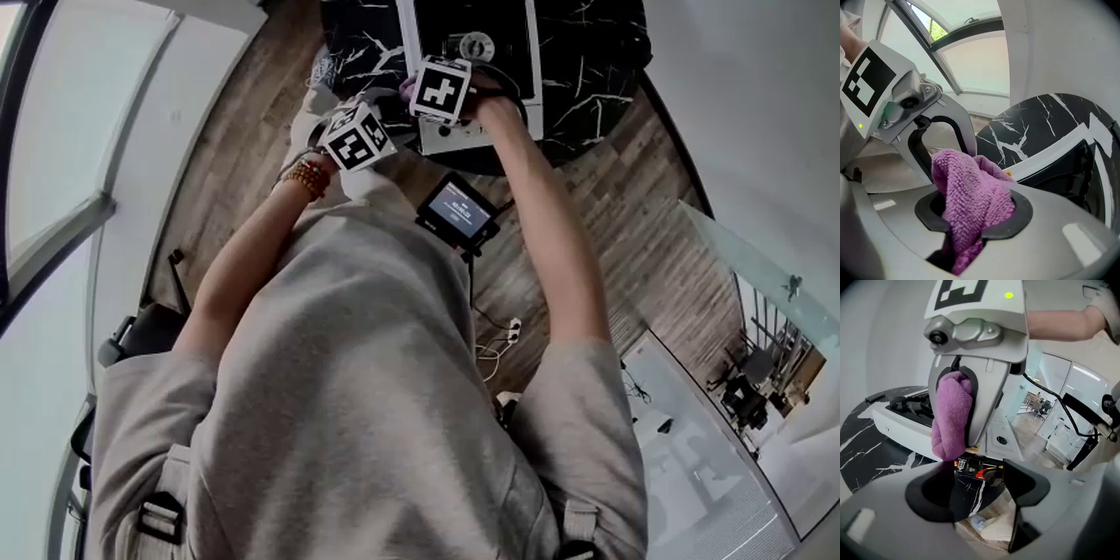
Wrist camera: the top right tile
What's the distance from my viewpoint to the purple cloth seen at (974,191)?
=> 5.6 cm.
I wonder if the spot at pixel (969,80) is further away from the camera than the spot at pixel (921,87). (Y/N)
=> Y.
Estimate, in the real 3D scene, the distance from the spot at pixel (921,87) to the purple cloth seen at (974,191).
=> 10.9 cm.
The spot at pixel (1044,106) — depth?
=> 19.0 cm.
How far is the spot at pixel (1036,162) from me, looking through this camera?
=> 9.5 cm.
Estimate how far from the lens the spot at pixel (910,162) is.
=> 9.4 cm.
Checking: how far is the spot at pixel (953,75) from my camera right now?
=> 98.9 cm.
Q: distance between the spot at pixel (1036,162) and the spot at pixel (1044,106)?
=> 18.8 cm.
